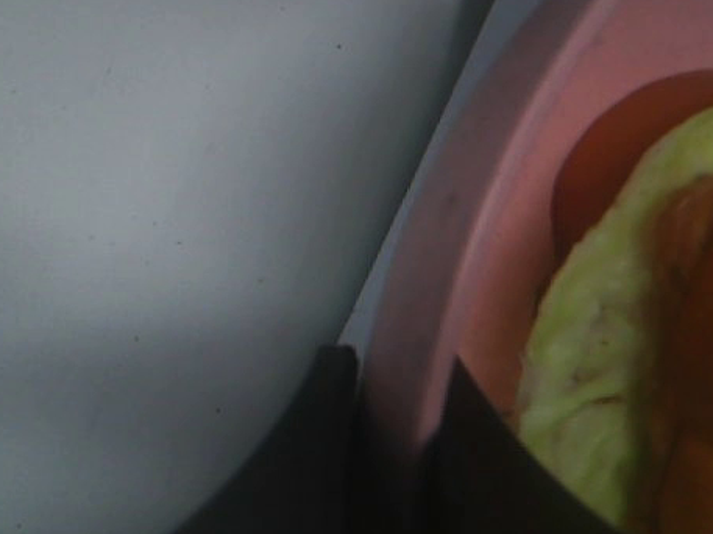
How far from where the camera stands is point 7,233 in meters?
0.18

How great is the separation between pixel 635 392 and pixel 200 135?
0.13 m

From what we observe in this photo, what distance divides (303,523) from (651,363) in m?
0.07

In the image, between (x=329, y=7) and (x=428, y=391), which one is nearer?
(x=428, y=391)

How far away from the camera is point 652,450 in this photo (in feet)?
0.39

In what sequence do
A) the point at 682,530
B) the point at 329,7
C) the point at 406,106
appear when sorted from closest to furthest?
the point at 682,530 → the point at 329,7 → the point at 406,106

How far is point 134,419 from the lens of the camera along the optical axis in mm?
213

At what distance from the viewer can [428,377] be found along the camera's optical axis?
92 mm

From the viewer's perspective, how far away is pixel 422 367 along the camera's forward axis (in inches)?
3.64

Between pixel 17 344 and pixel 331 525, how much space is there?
140mm

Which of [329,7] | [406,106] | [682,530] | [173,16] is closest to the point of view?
[682,530]

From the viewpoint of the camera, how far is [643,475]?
0.12m

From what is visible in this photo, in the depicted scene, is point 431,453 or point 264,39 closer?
point 431,453

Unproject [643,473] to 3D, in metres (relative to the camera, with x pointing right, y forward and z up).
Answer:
(0.043, 0.121, -0.031)

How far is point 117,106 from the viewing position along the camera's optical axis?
0.19m

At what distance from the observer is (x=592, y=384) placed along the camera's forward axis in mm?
122

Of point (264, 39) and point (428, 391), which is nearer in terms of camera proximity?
point (428, 391)

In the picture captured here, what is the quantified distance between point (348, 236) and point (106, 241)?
0.232ft

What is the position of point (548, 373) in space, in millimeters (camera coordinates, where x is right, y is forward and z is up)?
(30, 123, -17)

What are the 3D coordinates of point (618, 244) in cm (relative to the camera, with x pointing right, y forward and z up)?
(4.1, 12.1, 0.4)

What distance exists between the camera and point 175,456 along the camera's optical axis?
0.22 meters

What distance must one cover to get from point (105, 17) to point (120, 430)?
105 millimetres
